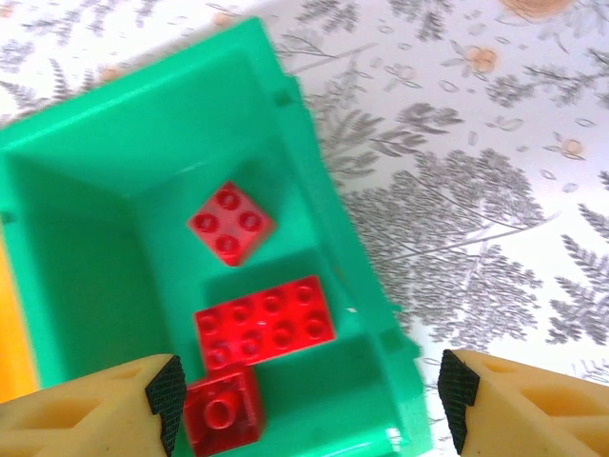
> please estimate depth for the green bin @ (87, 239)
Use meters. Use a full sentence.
The green bin @ (87, 239) has a depth from the camera of 0.16 m.
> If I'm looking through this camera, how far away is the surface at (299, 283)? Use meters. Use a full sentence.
The distance from the camera to the surface at (299, 283) is 0.18 m.
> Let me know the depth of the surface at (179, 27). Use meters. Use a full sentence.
The surface at (179, 27) has a depth from the camera of 0.23 m.
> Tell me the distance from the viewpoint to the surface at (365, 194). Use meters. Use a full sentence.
The distance from the camera to the surface at (365, 194) is 0.20 m.
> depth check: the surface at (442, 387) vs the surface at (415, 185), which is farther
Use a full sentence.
Out of the surface at (442, 387) and the surface at (415, 185), the one further from the camera is the surface at (415, 185).
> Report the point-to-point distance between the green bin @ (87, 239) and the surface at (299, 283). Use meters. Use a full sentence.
The vector from the green bin @ (87, 239) to the surface at (299, 283) has a length of 0.10 m.
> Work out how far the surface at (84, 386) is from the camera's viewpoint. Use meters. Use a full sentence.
The range from the camera to the surface at (84, 386) is 0.07 m.
